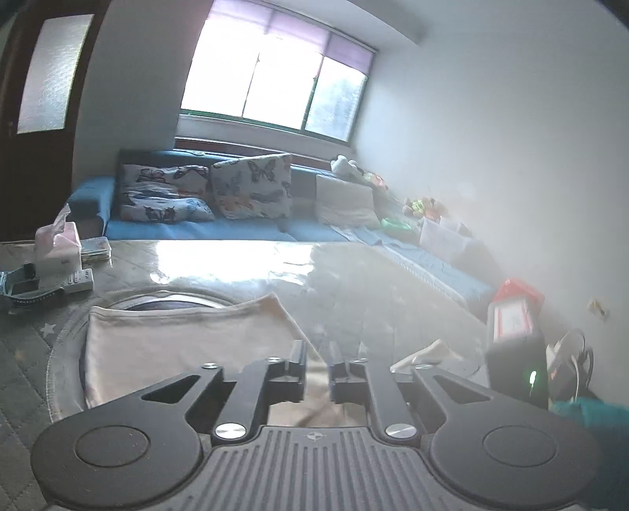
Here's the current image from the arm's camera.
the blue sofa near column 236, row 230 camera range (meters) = 1.66
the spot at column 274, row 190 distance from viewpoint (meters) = 2.08
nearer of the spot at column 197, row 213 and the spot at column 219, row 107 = spot at column 197, row 213
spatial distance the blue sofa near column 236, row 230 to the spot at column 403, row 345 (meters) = 1.41
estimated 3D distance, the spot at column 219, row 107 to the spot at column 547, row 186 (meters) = 2.94
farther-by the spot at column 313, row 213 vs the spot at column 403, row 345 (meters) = 1.96
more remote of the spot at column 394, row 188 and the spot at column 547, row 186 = spot at column 394, row 188
